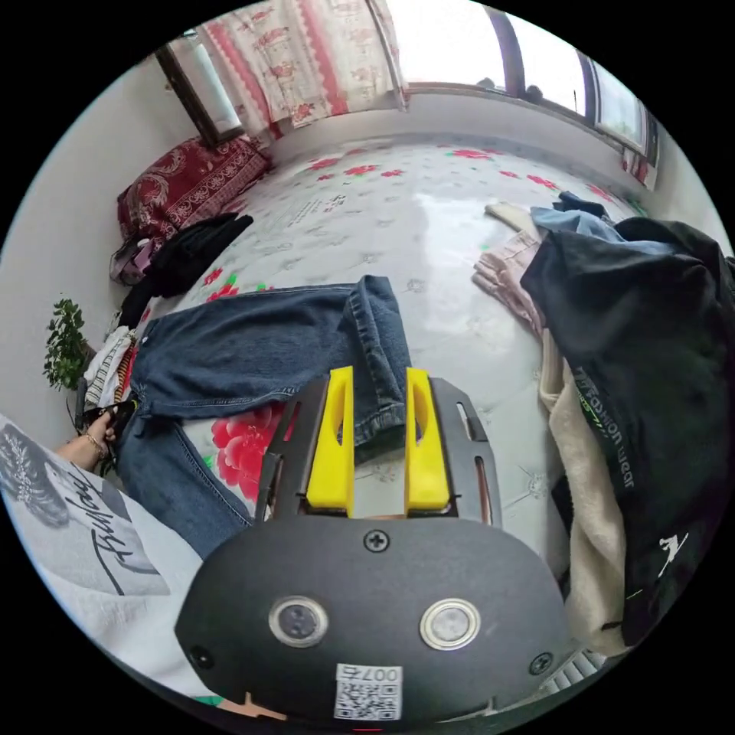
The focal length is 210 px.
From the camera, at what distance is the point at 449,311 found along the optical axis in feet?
1.114

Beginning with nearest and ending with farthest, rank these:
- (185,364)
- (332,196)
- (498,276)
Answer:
(498,276)
(185,364)
(332,196)

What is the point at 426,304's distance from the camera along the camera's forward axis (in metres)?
0.354

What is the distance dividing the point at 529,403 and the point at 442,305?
8.34 inches

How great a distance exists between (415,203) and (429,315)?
443mm

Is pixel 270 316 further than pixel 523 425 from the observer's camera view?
Yes

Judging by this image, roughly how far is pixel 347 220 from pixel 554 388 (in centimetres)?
64.4

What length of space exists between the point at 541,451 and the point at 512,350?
0.518ft

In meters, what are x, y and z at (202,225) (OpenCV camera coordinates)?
(-0.639, -0.590, 0.578)

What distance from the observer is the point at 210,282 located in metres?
0.593

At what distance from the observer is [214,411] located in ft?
1.182

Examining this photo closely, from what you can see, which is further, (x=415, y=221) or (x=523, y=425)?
(x=415, y=221)

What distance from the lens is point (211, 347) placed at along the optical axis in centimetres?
43.8

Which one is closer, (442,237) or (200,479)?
(200,479)

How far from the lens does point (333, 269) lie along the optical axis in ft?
1.463

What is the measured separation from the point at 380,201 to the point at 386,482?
0.743m

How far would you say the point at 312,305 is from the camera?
0.399 m

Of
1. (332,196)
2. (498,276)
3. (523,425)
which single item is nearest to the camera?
(523,425)

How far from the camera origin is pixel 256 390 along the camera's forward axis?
1.151ft

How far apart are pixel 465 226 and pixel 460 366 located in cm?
39.6

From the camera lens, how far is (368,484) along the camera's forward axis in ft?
0.853

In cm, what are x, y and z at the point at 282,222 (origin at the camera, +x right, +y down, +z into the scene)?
(-30.1, -55.9, 63.8)

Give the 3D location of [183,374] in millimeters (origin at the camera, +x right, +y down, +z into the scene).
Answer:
(-444, -1, 418)
